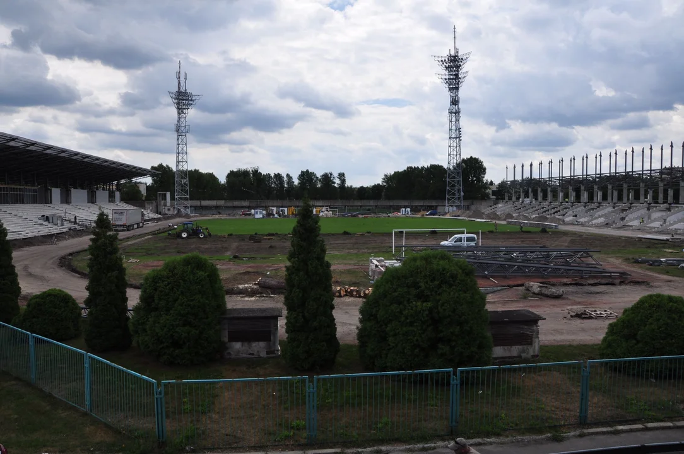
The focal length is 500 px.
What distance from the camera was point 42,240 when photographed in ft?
160

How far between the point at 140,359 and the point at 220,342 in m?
2.06

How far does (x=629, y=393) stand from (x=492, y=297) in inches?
509

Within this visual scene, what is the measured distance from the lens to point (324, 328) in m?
11.3

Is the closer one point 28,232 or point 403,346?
point 403,346

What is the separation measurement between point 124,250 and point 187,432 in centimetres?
3822

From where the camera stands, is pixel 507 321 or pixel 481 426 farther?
pixel 507 321

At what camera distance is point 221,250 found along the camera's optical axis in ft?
143

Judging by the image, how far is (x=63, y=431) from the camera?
876cm

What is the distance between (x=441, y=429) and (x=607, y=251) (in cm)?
3891

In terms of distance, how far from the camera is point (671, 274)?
29.5 meters

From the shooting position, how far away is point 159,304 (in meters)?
12.0

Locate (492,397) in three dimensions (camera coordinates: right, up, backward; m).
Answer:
(2.99, -3.39, -9.95)

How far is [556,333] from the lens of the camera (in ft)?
53.4

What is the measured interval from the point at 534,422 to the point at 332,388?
3728mm

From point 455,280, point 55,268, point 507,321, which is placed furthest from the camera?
point 55,268

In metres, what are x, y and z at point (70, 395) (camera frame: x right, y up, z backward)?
(-5.51, -3.41, -10.15)

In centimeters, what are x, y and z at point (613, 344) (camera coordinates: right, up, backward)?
(611, -265, -1128)

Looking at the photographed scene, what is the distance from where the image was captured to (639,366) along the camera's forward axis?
35.3ft

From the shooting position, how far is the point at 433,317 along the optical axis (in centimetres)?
1038

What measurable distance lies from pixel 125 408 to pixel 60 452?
1.41 metres

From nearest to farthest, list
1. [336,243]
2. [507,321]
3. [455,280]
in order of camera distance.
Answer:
1. [455,280]
2. [507,321]
3. [336,243]

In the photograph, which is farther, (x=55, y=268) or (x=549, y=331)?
(x=55, y=268)
